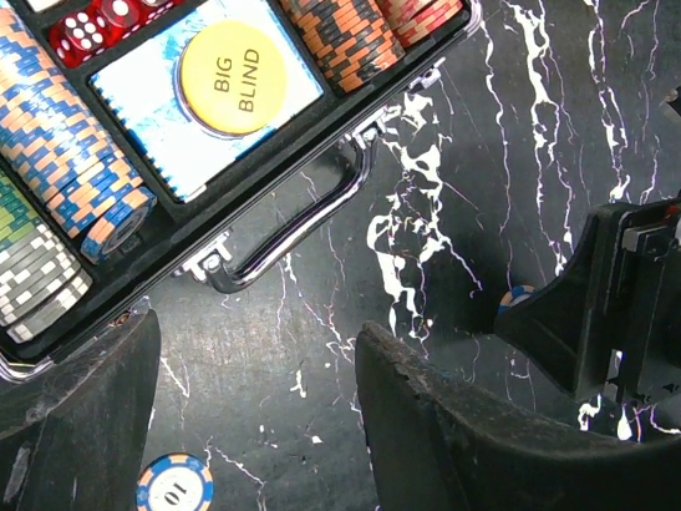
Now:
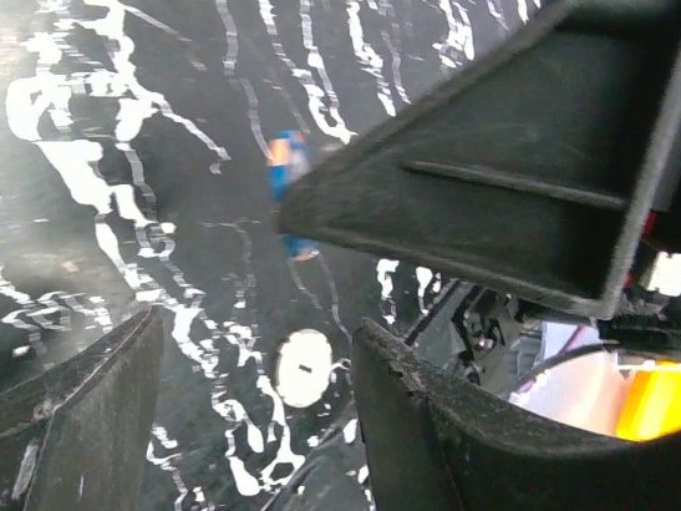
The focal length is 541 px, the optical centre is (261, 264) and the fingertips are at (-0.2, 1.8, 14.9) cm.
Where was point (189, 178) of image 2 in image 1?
[451, 295]
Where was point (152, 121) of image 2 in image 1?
[439, 254]
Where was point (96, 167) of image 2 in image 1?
[398, 273]
